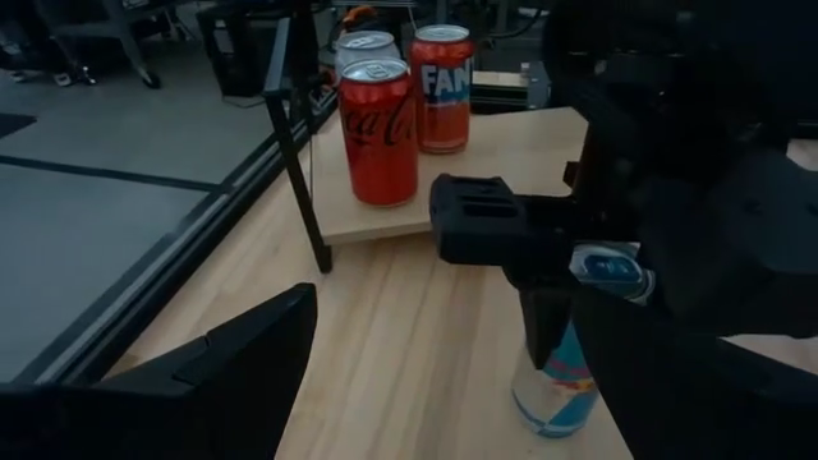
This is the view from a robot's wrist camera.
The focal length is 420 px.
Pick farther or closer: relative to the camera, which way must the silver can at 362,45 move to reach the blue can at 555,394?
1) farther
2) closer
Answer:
2
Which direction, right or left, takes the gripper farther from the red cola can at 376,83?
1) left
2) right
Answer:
2
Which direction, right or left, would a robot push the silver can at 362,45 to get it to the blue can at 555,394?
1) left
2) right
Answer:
2
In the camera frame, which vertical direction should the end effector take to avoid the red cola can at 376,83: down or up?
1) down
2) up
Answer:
1
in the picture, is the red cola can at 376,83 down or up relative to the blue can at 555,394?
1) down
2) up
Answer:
2
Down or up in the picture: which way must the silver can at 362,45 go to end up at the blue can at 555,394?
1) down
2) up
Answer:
1
